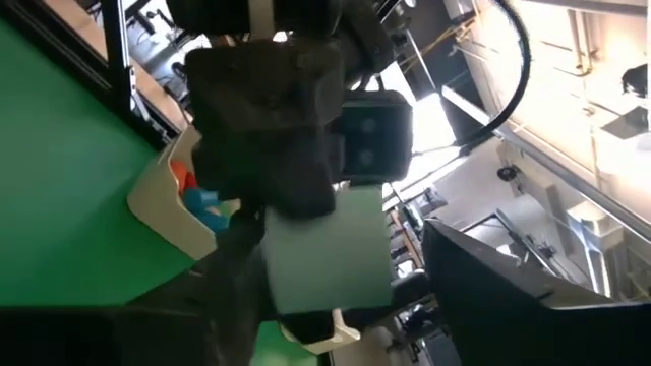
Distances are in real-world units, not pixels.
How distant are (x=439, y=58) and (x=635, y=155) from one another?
7.663 ft

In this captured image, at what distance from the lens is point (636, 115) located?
9.740ft

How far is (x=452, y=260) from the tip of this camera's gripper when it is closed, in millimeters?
32

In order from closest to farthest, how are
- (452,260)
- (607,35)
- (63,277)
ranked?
(452,260) → (63,277) → (607,35)

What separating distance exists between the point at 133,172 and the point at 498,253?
47.8cm

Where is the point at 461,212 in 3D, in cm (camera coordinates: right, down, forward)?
(188.0, 41.8, 454.9)

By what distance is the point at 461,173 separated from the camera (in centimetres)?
461.0

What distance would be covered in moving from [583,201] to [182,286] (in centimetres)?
502.7

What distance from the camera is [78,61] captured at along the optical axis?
0.45 m

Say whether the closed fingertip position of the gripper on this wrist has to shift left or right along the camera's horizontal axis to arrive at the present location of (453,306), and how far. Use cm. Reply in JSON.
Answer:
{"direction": "right", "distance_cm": 2.4}

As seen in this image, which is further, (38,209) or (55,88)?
(55,88)

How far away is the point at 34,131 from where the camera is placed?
0.35 meters

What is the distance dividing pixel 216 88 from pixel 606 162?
4600 mm

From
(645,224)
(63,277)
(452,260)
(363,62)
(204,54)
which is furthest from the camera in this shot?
(645,224)

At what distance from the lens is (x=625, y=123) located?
3.08 meters

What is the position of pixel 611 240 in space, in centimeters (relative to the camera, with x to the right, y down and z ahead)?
(336.4, 67.8, 382.8)

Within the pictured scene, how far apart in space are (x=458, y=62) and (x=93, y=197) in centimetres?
476.1

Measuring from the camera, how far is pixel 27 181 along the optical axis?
1.025ft

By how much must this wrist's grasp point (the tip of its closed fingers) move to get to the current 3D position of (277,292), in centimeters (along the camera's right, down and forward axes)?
(-2.4, 1.2, -1.6)

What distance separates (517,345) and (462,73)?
4938mm

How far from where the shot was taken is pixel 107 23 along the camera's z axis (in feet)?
1.34

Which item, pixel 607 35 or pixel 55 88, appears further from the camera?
pixel 607 35

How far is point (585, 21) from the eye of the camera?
316.9cm

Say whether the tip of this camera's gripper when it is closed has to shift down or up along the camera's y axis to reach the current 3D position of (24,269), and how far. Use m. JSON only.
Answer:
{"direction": "down", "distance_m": 0.053}

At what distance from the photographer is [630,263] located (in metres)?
3.98

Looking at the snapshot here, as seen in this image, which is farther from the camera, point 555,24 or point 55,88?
point 555,24

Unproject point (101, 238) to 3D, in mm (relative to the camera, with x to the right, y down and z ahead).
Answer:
(-237, 59, 346)
